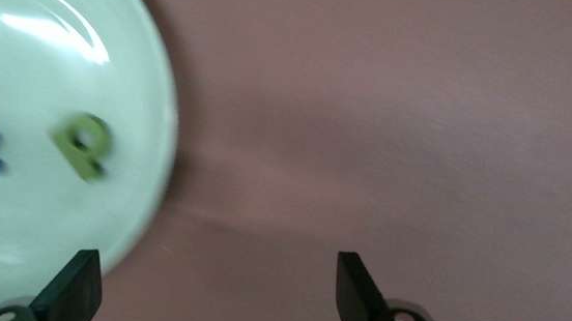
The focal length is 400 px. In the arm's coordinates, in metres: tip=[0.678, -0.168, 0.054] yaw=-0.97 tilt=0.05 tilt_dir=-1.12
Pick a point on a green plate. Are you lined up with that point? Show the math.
Green plate: at (131, 56)
Going straight down, the gripper lands at: (220, 225)
Offset right in the image ≈ -0.041 m
Offset up in the image ≈ 0.092 m
Image right, in the arm's axes = (cos(yaw), sin(yaw)) = (cos(-0.97), sin(-0.97)) = (0.565, -0.825)
Image up, in the arm's axes = (-sin(yaw), cos(yaw)) = (0.825, 0.565)
Move = offset right * image right + offset up * image up = -0.041 * (0.565, -0.825) + 0.092 * (0.825, 0.565) = (0.053, 0.086) m
New position = tip + move = (0.678, -0.168) + (0.053, 0.086) = (0.731, -0.082) m
Length of the move = sqrt(0.053^2 + 0.086^2) = 0.101 m
Lined up (within 0.02 m)? 0.101 >= 0.02, so no
